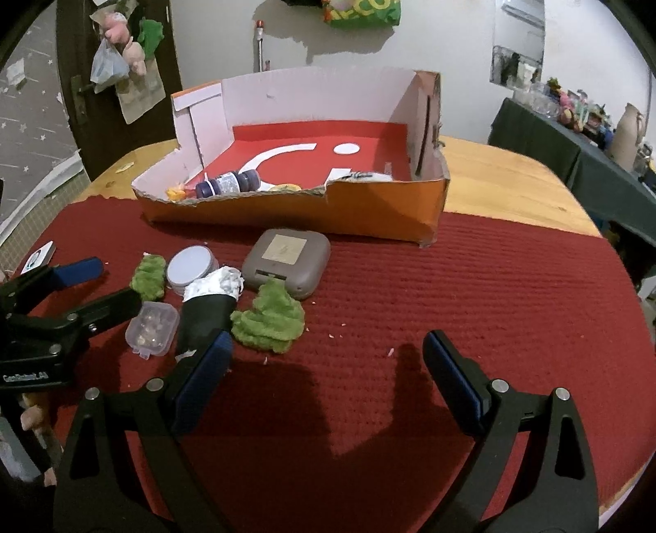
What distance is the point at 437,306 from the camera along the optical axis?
13.7cm

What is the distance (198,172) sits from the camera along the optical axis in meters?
0.271

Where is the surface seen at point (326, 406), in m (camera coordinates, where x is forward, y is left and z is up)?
(0.102, 0.000, -0.061)

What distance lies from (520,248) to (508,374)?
0.397 ft

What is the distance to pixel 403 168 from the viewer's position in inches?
9.71

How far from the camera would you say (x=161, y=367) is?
0.110 metres

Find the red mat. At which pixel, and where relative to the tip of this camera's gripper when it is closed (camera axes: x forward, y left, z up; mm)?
(472, 287), offset (16, -93, 25)

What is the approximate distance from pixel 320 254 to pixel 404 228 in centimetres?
5.9

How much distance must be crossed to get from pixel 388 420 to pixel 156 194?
0.276m

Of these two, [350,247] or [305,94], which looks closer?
[350,247]

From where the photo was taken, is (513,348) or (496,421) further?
(513,348)

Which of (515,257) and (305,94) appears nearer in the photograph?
(515,257)

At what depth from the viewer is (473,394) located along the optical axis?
0.064 m

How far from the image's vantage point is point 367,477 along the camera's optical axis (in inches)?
3.09

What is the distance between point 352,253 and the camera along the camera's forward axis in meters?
0.166

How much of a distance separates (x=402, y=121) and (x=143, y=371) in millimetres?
363

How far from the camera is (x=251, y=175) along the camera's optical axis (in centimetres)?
20.9

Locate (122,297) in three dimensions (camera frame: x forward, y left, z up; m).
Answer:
(0.107, 0.113, -0.015)
